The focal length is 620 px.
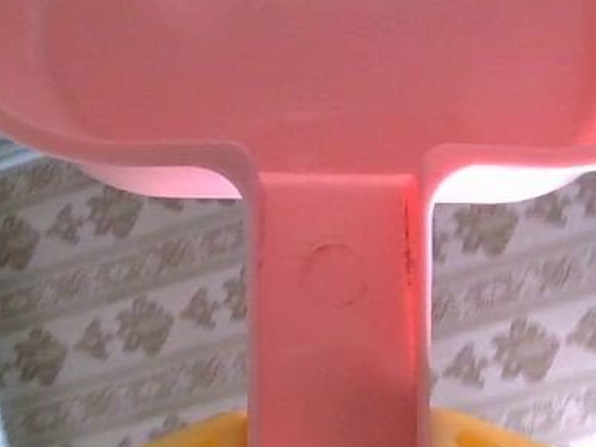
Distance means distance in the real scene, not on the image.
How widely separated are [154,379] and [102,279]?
133mm

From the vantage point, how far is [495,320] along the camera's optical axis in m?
0.659

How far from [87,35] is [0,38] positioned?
0.060 ft

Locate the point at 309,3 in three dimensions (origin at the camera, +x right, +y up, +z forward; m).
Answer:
(0.003, 0.046, 0.129)

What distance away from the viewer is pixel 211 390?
2.313 feet

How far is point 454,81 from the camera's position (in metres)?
0.126

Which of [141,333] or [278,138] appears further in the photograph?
[141,333]

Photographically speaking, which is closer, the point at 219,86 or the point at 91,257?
the point at 219,86

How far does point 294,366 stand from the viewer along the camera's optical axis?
0.274 ft

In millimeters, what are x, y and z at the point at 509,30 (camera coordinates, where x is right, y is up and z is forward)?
(45, 41, 127)

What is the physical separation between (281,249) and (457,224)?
610 millimetres

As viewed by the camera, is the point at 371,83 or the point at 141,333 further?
the point at 141,333

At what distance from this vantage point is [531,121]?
0.124 m

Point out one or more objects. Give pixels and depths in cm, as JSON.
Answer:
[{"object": "pan", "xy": [335, 11], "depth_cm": 12.8}]

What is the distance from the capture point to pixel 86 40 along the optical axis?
0.128 meters

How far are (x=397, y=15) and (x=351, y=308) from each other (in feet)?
0.234

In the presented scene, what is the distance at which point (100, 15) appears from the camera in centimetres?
12.9

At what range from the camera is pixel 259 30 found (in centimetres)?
12.9
